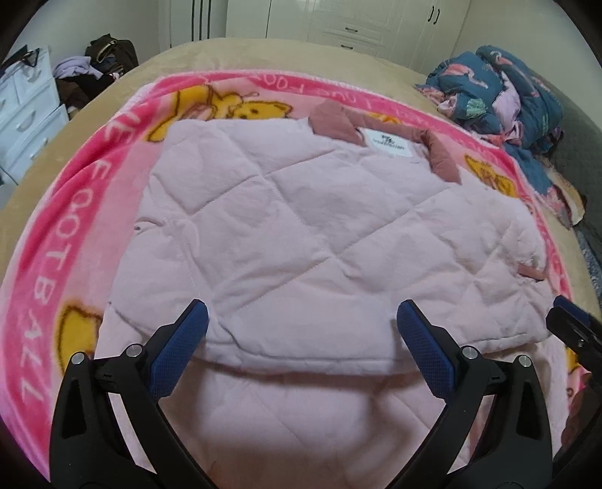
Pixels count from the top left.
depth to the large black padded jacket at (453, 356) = Not in this picture.
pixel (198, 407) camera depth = 100 millimeters.
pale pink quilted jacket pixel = (309, 211)
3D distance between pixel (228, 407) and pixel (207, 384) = 19 millimeters.
